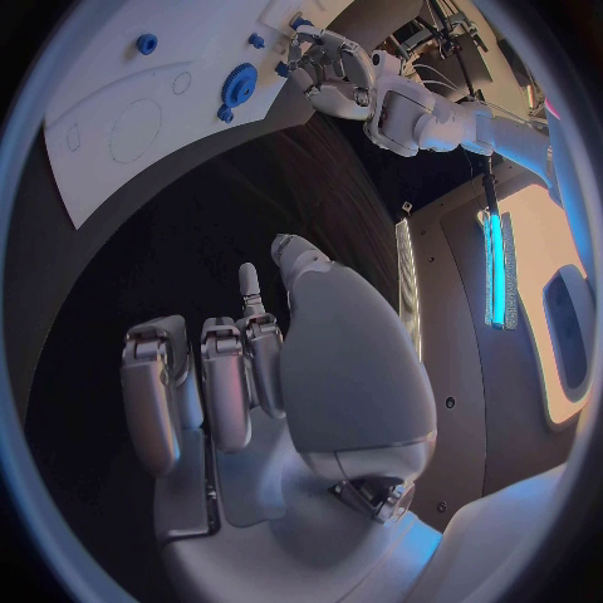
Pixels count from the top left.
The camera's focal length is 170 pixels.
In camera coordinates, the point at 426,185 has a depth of 2.06 m.
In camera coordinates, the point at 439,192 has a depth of 1.99 m.
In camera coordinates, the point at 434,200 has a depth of 2.12 m.
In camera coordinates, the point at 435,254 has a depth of 1.73 m.
